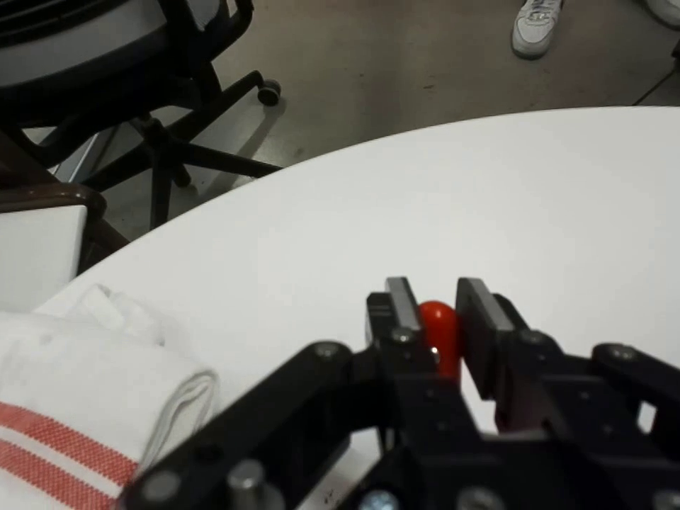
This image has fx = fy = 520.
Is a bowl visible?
No.
At what distance from the camera does the spot at pixel (549, 330) appear? No need to be exact. Tell me briefly.
About 26 cm from the camera.
The folded towel or the spot at pixel (433, 474): which one is farther away from the camera? Tell me briefly.
The folded towel is further away.
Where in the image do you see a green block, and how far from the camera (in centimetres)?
I don't see any green block in this image.
Can you tell how far the spot at pixel (422, 463) is from the camera? No need to be exact. Tell me briefly.
Depth: 8 cm.
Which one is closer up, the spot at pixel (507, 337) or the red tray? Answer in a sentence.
I can't tell, because I don't see any red tray.
